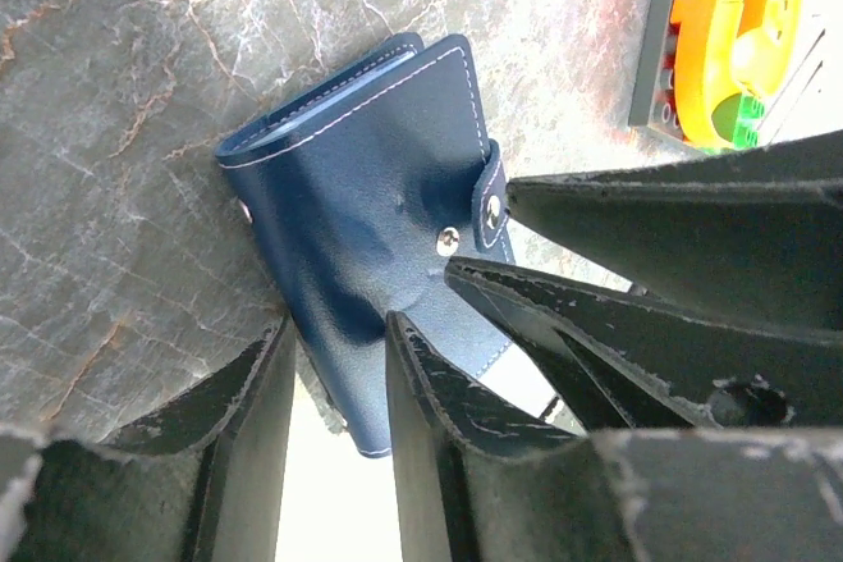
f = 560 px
What distance is the card holder at x=363, y=172 from the robot's fingertips?
A. 42 millimetres
B. 21 millimetres
C. 84 millimetres

A.

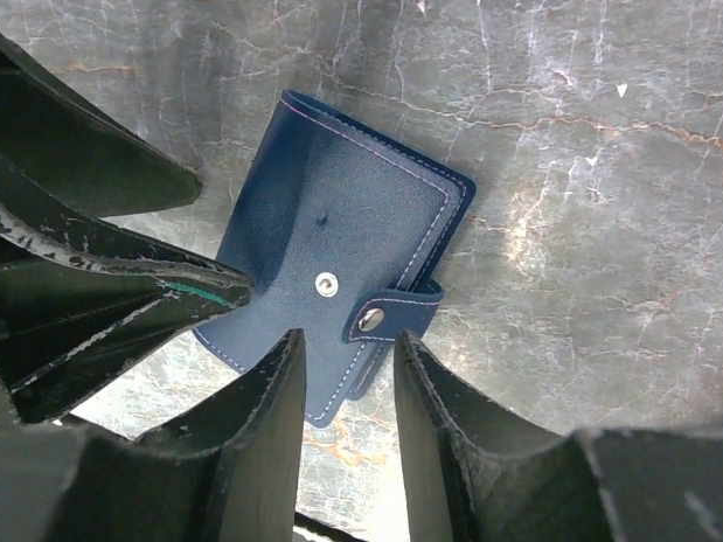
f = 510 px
What distance is the card holder at x=352, y=207 from the robot's fingertips?
A. 81 millimetres
B. 50 millimetres

B.

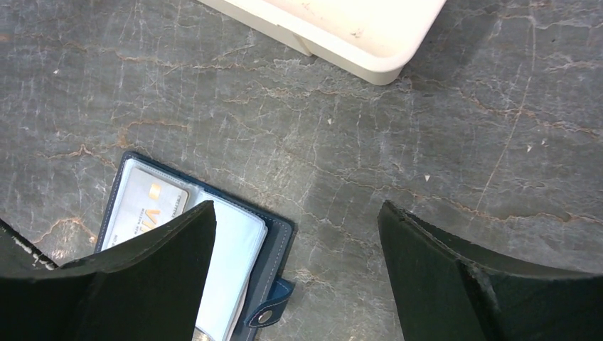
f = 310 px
What distance is the credit card at x=153, y=199 from the robot's fingertips?
A. 546 millimetres
B. 140 millimetres
C. 277 millimetres

B.

